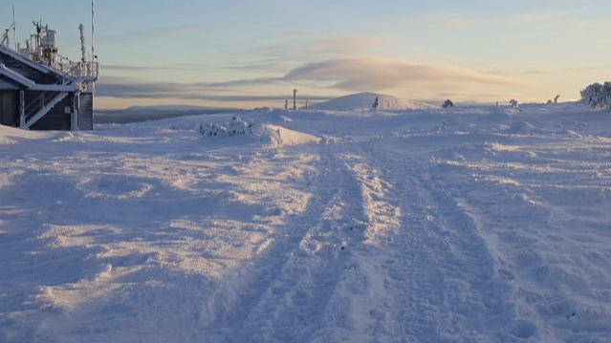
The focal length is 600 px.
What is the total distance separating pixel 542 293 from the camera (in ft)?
22.0

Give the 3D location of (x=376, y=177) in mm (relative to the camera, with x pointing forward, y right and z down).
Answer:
(16091, 1897, 146)

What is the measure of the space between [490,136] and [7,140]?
732 inches

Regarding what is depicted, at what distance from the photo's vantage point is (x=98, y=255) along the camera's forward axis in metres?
8.03

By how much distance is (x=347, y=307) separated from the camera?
20.9ft

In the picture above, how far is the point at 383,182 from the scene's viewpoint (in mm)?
15102

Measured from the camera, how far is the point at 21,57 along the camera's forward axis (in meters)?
29.2

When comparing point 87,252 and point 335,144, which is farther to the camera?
point 335,144

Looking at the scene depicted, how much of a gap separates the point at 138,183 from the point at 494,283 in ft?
28.8

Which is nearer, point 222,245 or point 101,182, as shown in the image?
point 222,245

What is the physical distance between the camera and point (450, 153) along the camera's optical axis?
21033 millimetres

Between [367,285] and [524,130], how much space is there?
21912 mm

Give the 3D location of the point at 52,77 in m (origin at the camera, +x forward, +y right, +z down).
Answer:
(31.08, -13.08, -4.85)

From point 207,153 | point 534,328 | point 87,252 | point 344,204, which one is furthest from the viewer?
point 207,153

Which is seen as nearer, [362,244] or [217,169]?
[362,244]

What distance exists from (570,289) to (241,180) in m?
9.65

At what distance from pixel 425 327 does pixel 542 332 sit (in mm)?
1077

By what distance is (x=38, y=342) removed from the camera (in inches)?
209

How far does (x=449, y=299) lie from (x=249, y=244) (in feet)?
11.3

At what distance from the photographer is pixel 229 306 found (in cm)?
652

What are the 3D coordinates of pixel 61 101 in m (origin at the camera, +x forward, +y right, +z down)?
(31.80, -12.85, -3.70)

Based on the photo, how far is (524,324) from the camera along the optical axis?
19.4 ft

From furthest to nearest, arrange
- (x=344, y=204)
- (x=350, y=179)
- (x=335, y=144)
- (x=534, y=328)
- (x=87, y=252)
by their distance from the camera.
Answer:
(x=335, y=144), (x=350, y=179), (x=344, y=204), (x=87, y=252), (x=534, y=328)
